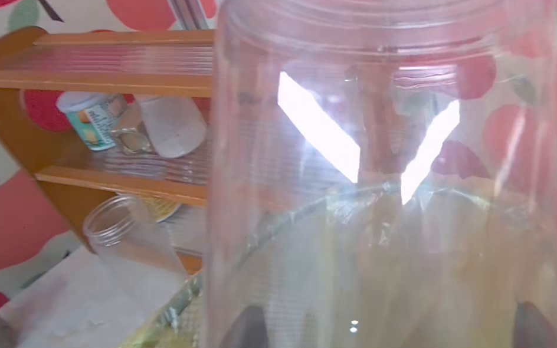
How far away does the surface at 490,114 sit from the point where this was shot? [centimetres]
around 6.1 cm
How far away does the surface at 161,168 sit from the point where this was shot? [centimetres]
around 54.6 cm
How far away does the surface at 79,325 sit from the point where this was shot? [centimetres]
around 63.2 cm
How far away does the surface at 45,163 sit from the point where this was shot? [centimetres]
around 62.0 cm
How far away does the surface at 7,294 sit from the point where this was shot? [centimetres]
around 77.3 cm
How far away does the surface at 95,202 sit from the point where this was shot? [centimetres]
around 67.0 cm
